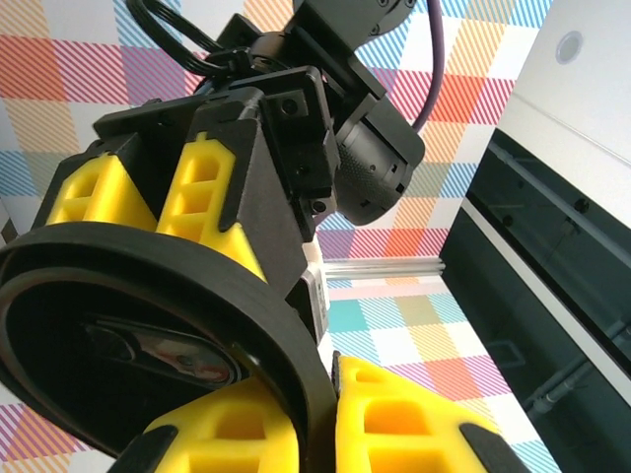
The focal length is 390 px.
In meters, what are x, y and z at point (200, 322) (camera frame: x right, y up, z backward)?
(-0.019, -0.014, -0.066)

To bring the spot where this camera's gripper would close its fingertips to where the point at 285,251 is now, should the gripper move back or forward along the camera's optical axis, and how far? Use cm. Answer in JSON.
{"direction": "forward", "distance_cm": 3.7}

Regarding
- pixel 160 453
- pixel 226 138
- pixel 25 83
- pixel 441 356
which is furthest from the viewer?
pixel 441 356

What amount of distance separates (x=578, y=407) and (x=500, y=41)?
5.967 feet

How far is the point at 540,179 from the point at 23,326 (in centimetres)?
221.0

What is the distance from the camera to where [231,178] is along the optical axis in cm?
10.5

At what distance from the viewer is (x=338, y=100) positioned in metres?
0.224

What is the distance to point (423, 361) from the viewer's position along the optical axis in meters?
0.752

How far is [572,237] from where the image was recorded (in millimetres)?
1790

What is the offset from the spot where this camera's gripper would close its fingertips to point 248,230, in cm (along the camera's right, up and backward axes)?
(-1.8, 3.7, -1.0)

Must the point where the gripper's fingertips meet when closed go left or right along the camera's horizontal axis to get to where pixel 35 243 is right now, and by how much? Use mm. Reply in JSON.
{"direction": "left", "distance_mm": 52}

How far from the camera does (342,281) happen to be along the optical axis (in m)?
0.879

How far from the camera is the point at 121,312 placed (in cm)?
9.9

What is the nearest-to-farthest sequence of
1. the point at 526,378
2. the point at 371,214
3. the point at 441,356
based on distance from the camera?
1. the point at 371,214
2. the point at 441,356
3. the point at 526,378

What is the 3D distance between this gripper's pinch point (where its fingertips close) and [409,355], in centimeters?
71.9

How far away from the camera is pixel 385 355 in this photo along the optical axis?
0.749 metres

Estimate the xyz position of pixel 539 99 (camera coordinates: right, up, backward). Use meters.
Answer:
(0.861, 0.522, -1.443)

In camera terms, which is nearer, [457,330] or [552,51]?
[457,330]

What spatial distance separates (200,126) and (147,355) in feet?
0.223

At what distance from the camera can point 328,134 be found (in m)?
0.145

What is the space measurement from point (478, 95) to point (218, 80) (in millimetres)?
649

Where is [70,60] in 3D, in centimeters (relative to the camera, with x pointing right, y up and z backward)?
(-34.4, 25.4, -54.9)

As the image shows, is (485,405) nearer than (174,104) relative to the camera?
No

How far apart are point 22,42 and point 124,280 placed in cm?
64.6

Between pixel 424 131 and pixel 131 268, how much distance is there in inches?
28.20

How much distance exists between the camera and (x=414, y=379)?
720 mm

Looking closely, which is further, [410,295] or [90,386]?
[410,295]
